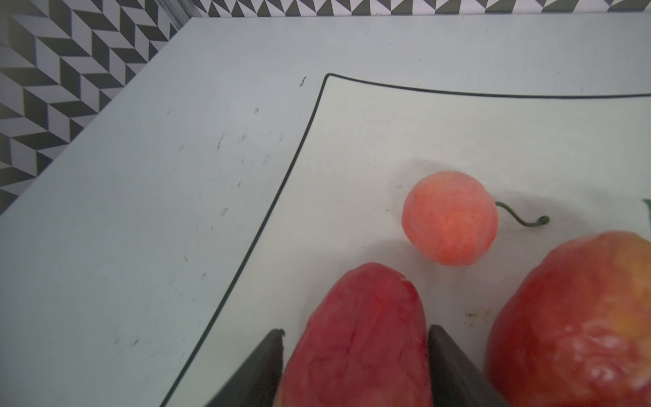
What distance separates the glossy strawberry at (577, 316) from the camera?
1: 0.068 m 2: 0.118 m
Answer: 1
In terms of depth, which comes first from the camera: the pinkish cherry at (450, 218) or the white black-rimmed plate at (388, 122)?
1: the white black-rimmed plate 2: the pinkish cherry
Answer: 2
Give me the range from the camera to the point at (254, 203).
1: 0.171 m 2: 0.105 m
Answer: 1
